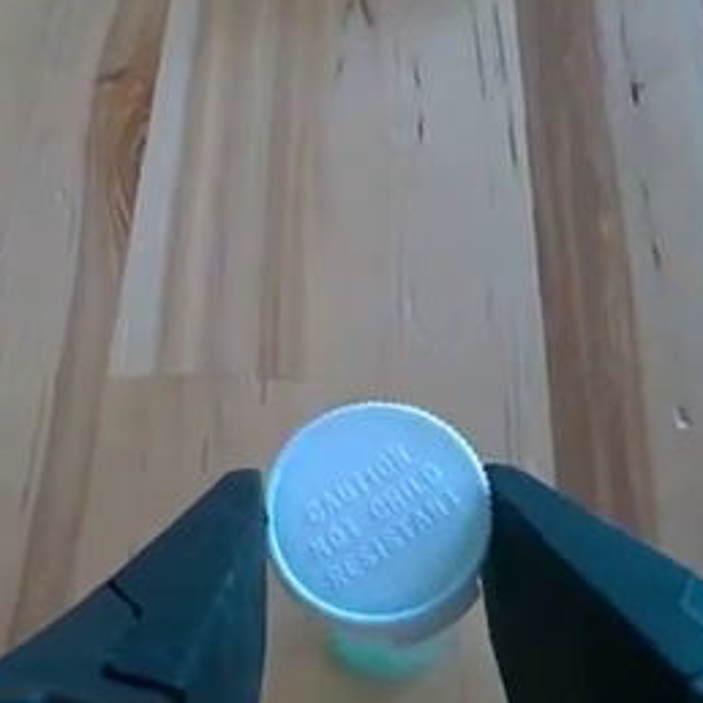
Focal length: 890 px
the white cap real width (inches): 1.0
